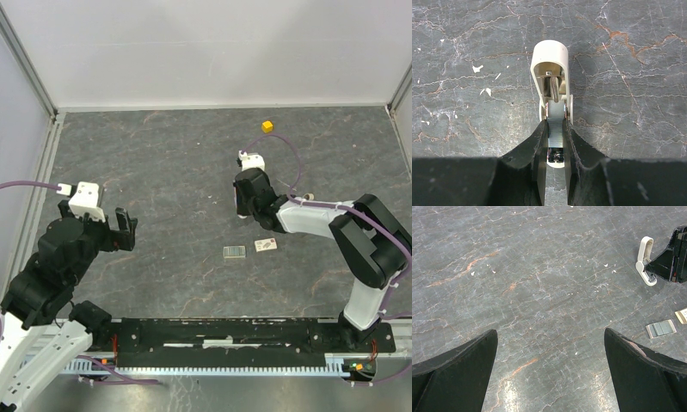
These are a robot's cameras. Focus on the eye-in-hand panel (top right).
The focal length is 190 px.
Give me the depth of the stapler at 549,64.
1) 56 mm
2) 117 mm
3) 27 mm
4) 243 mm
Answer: 2
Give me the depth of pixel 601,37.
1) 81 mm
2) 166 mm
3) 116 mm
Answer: 2
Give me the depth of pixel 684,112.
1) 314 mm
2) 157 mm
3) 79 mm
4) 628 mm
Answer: 2
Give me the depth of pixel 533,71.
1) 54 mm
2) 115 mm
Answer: 2
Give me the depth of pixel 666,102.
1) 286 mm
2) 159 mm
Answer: 2
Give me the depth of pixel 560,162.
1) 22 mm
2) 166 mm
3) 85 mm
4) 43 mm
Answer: 2
